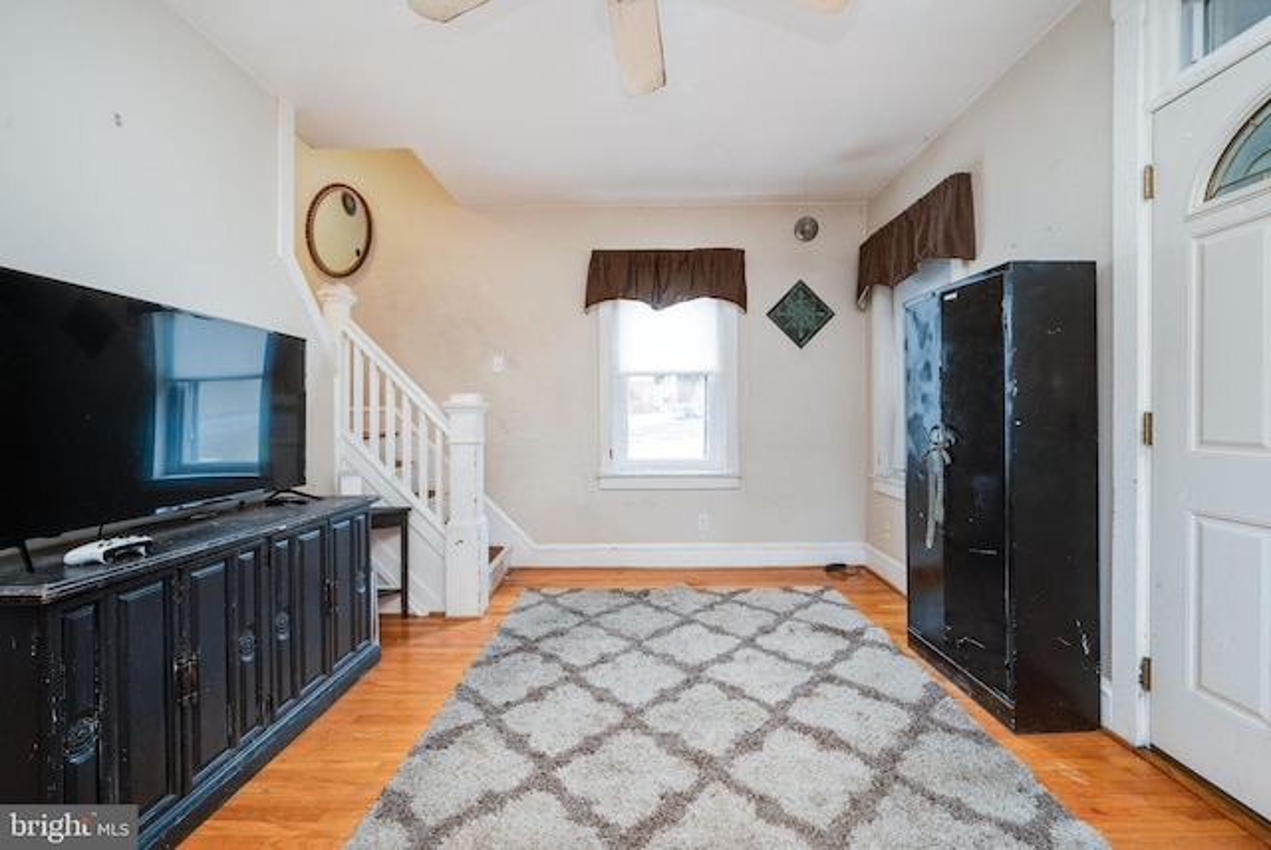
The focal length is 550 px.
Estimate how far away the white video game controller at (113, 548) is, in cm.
140.1
